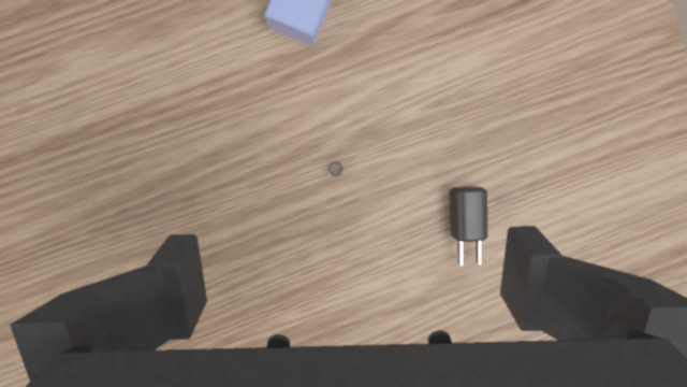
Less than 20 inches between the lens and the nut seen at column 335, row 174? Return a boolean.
true
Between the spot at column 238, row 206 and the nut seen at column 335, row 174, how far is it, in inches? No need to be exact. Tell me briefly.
My estimate is 3 inches.
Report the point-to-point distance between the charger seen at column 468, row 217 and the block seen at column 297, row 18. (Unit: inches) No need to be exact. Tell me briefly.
It's about 6 inches.
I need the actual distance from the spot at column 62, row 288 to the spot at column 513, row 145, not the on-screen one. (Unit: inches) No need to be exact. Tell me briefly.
About 13 inches, straight-line.
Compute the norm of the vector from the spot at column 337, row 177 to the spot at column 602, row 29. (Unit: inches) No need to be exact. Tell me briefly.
~8 inches
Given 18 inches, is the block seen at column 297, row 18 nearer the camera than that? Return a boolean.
true
